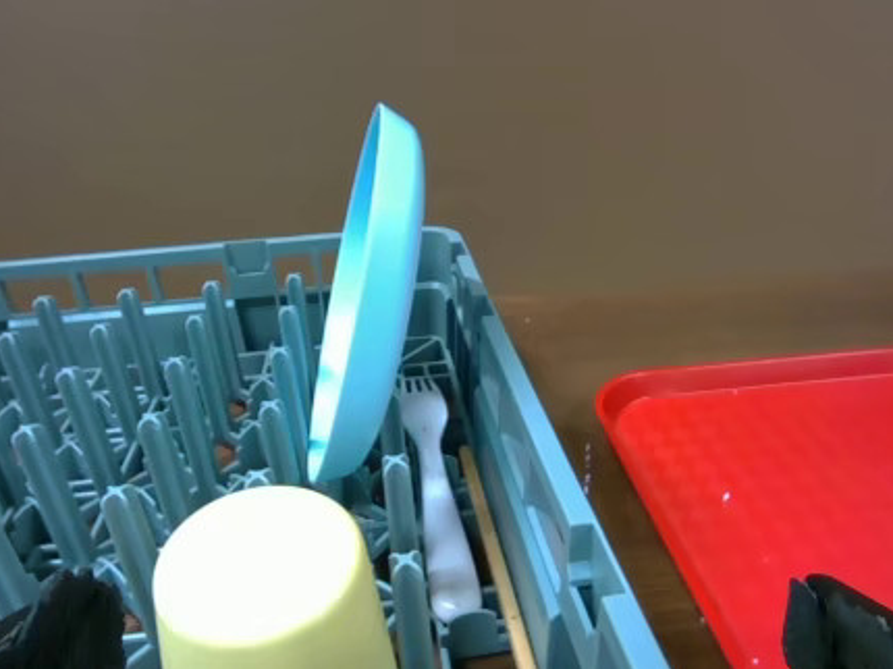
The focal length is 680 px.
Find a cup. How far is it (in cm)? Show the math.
Location: (279, 611)
Edges: (156, 617), (383, 617)
Span in pixels = 383 - 156 = 227 px
Physical span ≈ 6.1 cm
Distance from the camera = focal length · physical span / span in pixels = 680 · 6.1 / 227 = 18.3 cm
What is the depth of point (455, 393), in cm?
42.0
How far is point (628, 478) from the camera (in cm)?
38.4
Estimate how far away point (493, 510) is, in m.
0.338
